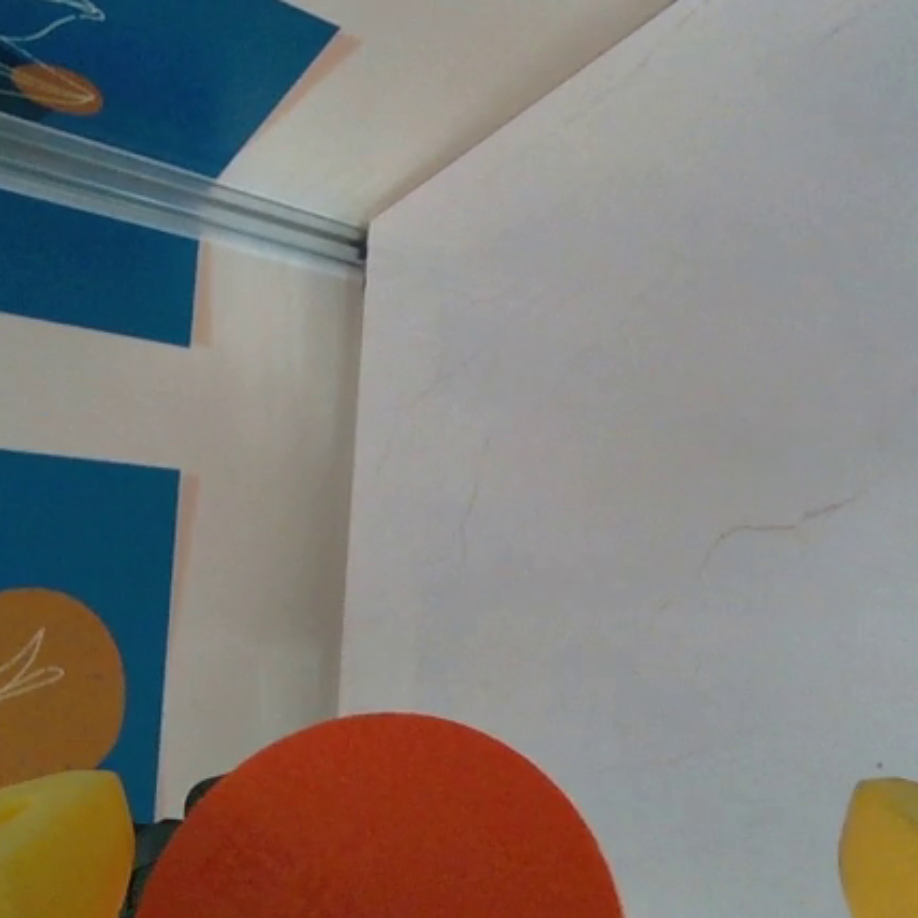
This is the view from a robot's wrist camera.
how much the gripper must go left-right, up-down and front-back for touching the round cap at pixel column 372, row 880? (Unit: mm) To get to the round cap at pixel column 372, row 880: 12 millimetres to the left, 1 millimetre down and 8 millimetres back.
